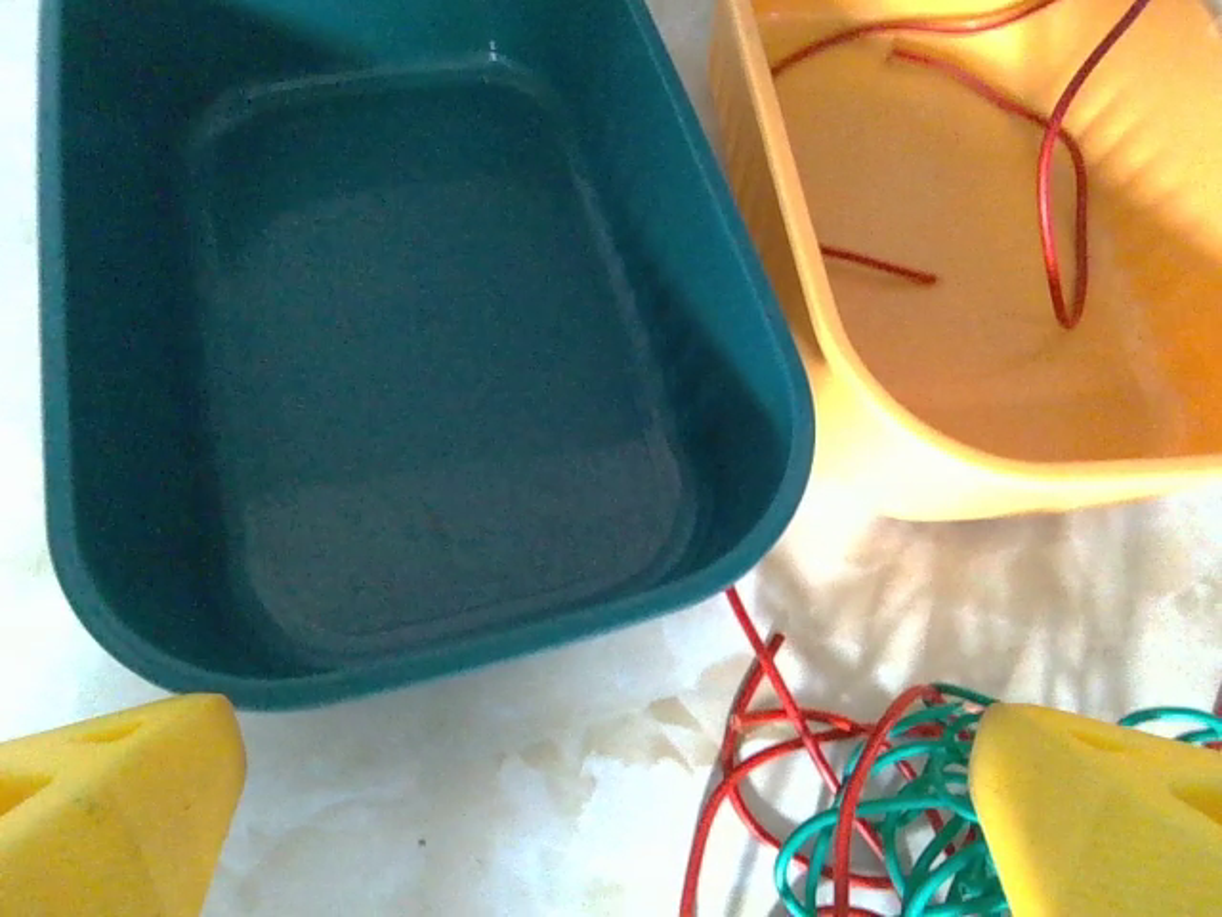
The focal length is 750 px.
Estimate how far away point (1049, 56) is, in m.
0.30
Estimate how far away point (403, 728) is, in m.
0.20
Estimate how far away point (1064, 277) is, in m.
0.28
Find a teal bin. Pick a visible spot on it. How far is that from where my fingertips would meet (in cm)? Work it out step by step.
Where the fingertips would meet: at (604, 739), depth ≈ 9.4 cm
Teal bin: at (766, 344), depth ≈ 18.1 cm
Forward = object depth − fingertip depth = 18.1 − 9.4 = 8.7 cm
Right of the fingertips ≈ 4.0 cm
Down from the fingertips ≈ -6.3 cm
Total distance = √(forward² + right² + down²) = √(8.7² + 4.0² + (-6.3)²) = 11.5 cm
